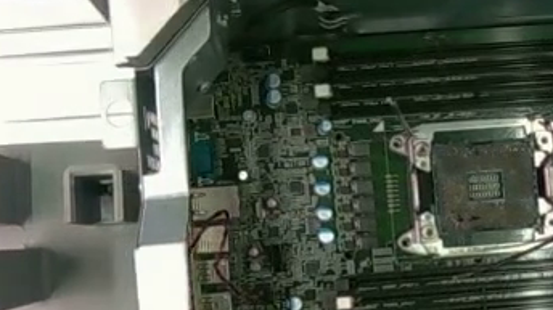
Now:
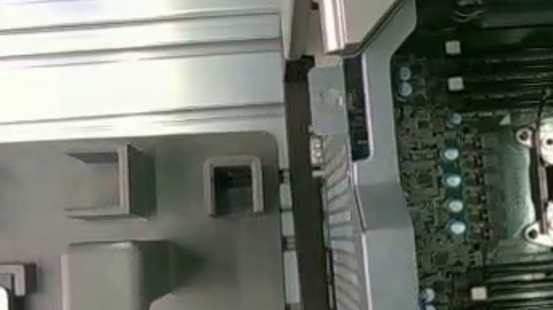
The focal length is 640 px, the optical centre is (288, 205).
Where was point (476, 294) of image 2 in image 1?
[341, 304]
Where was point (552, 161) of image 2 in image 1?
[426, 168]
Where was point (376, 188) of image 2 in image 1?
[164, 202]
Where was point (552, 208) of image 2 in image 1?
[425, 216]
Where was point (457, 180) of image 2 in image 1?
[326, 188]
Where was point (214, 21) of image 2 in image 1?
[92, 28]
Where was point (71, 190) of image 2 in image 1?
out of view
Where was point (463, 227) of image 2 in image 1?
[332, 235]
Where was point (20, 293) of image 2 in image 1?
out of view
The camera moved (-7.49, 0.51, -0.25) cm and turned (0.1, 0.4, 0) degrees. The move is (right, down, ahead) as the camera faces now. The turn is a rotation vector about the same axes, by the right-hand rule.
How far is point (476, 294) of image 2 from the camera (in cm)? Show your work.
Match in image 1: (341, 304)
Lens distortion: small
Without the rotation = (341, 304) rotated by (-0.1, -0.4, 0) degrees = (337, 305)
Shift in x = 337 − 476 = -139 px
Pixels from centre = 337 − 288 = 49 px
Depth = (focal length × move right − pixels from centre × move ahead) ÷ shift = (640 × (-7.49) − 49 × (-0.25)) ÷ (-139) = (-4793.6 − (-12.25)) ÷ (-139) = -4781.35 ÷ (-139) = 34.4 cm
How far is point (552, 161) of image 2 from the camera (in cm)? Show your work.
Match in image 1: (426, 168)
Lens distortion: small
Without the rotation = (426, 168) rotated by (-0.1, -0.4, 0) degrees = (421, 169)
Shift in x = 421 − 552 = -131 px
Pixels from centre = 421 − 288 = 133 px
Depth = (focal length × move right − pixels from centre × move ahead) ÷ shift = (640 × (-7.49) − 133 × (-0.25)) ÷ (-131) = (-4793.6 − (-33.25)) ÷ (-131) = -4760.35 ÷ (-131) = 36.3 cm
